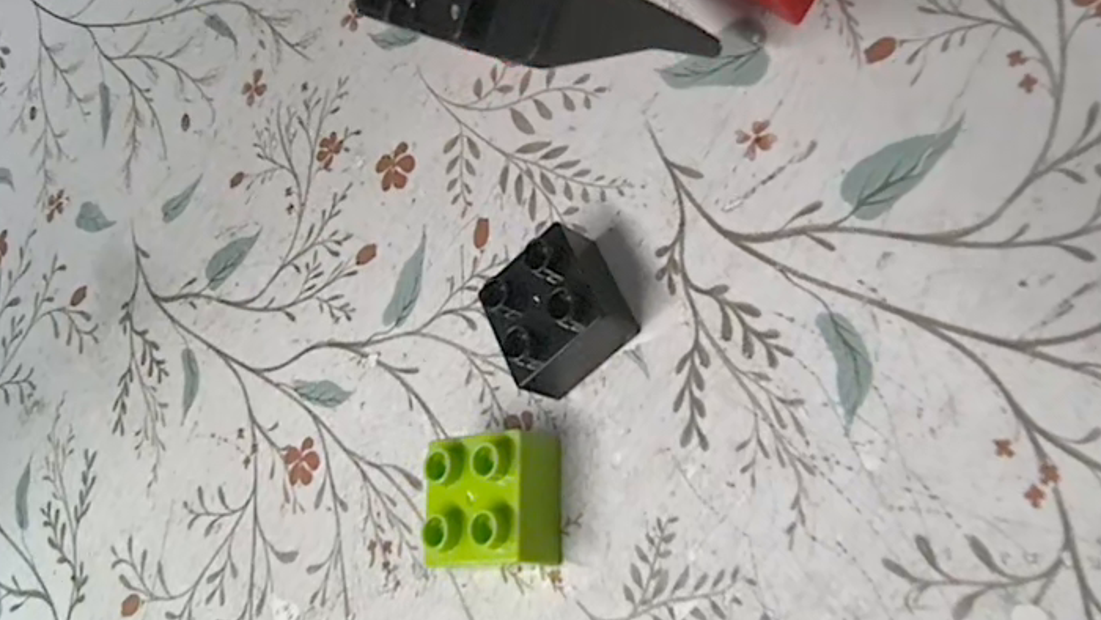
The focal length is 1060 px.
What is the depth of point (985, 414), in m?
0.233
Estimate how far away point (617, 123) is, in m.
0.313
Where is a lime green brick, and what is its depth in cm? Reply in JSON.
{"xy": [488, 523], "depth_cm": 27.5}
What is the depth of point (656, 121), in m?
0.306
